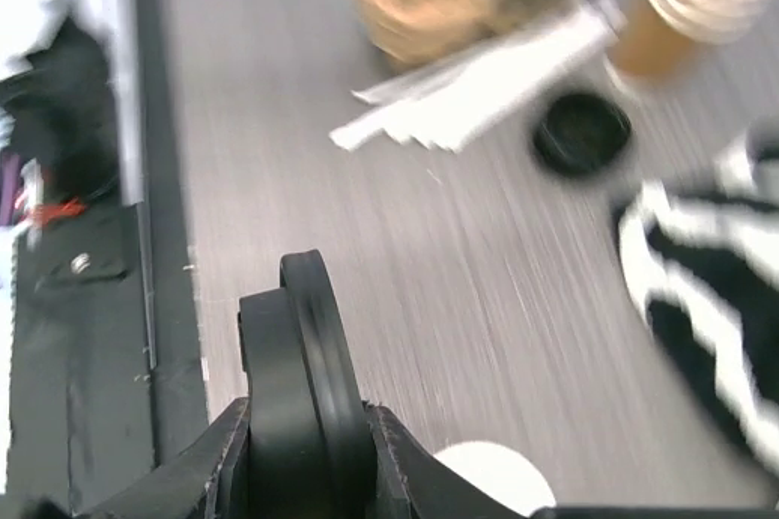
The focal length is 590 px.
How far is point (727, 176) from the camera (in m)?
0.460
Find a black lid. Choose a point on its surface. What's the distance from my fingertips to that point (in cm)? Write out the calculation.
Where the fingertips would meet: at (316, 418), depth ≈ 14.9 cm
Black lid: at (584, 130), depth ≈ 51.9 cm
Forward = object depth − fingertip depth = 51.9 − 14.9 = 37.0 cm
Right of the fingertips ≈ 23.1 cm
Down from the fingertips ≈ -21.1 cm
Distance = √(forward² + right² + down²) = √(37.0² + 23.1² + (-21.1)²) = 48.5 cm
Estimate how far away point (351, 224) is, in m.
0.499
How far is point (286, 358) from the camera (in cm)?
13.2
